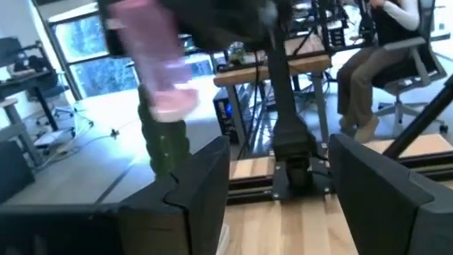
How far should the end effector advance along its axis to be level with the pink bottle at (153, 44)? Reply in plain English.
Projected onto the approach axis, the distance from the fingertips to the pink bottle at (153, 44) comes to 1.4 in.
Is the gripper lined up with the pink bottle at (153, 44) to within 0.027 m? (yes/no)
No
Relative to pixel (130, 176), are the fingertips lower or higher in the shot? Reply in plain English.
The fingertips are higher in the shot.
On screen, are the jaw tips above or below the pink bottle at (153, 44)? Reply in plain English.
In the photo, the jaw tips are below the pink bottle at (153, 44).
